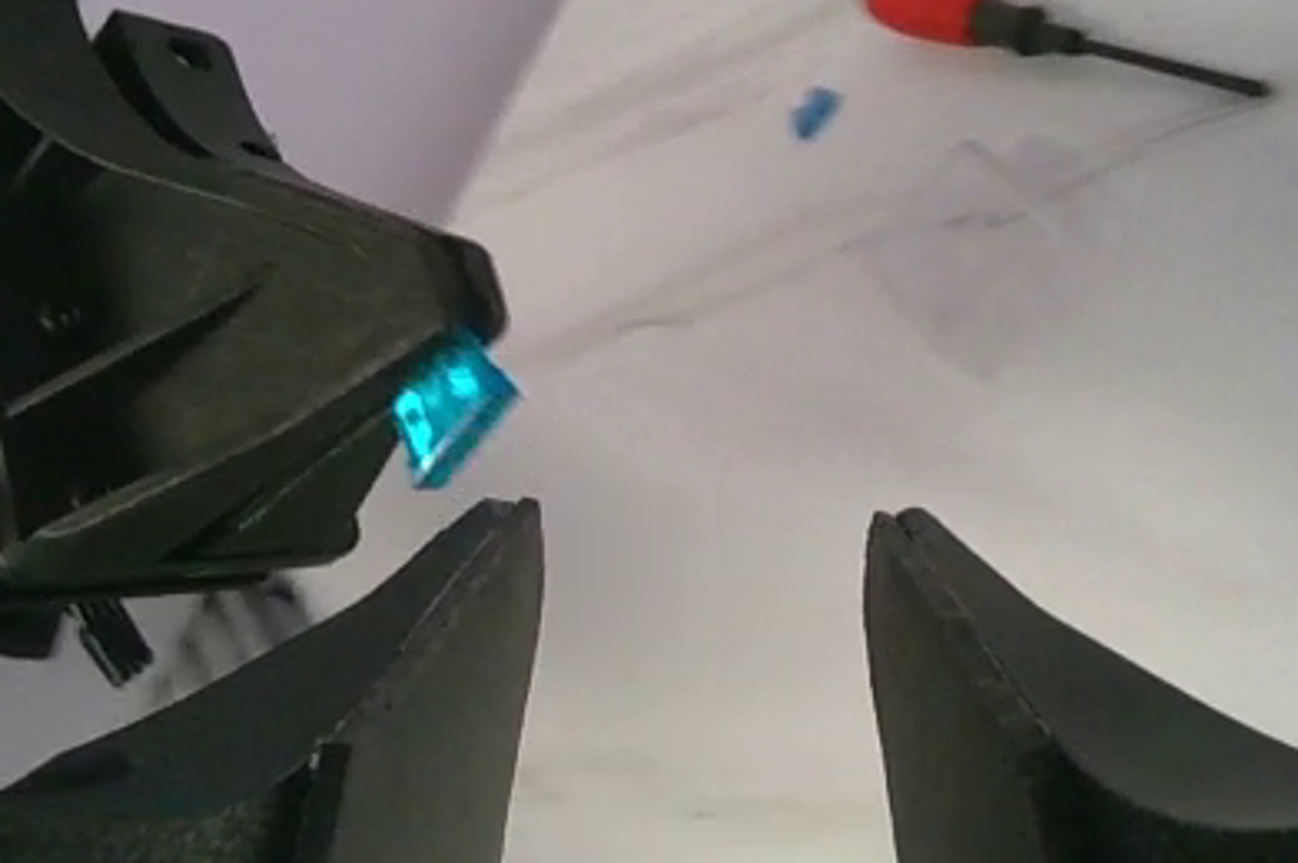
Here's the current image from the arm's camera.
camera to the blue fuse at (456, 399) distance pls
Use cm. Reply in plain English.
It's roughly 15.8cm from the lens.
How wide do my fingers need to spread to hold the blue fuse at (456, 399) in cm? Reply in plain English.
Roughly 1.6cm.
